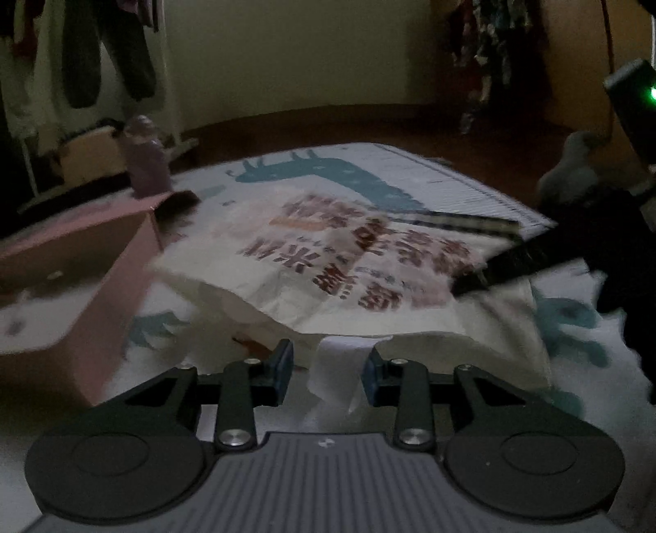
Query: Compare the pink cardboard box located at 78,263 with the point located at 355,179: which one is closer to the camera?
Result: pink cardboard box
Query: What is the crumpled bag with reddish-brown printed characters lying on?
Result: The crumpled bag is lying on a pale mat with teal animal shapes.
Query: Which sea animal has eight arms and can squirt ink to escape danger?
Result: The octopus has eight arms and can squirt ink to escape danger.
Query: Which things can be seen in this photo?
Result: A printed bag, a pink box, a patterned mat, hanging clothes, a bottle-like object and black gripper jaws.
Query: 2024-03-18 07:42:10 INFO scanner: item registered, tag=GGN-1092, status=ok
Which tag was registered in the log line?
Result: The registered tag was GGN-1092.
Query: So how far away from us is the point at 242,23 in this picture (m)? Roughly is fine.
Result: 1.09
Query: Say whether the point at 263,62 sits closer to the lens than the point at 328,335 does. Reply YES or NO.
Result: NO
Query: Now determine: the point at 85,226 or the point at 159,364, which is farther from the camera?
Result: point at 85,226
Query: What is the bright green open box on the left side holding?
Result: The open box is pink, not green.
